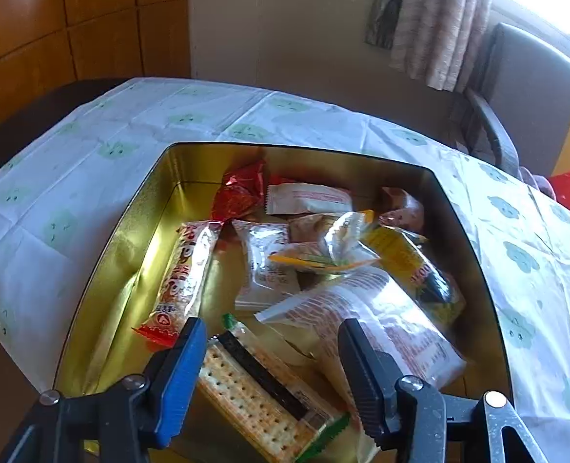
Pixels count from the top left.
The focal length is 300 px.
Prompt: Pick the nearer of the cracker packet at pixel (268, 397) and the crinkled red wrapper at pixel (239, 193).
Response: cracker packet

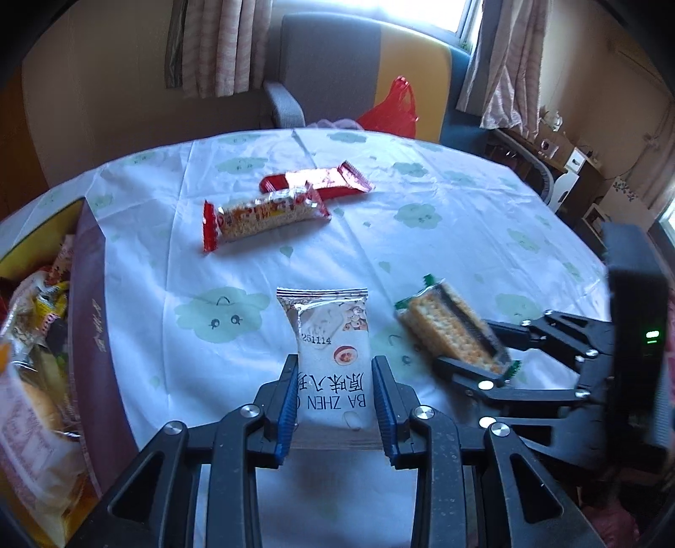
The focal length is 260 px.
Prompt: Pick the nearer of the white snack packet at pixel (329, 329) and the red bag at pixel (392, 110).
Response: white snack packet

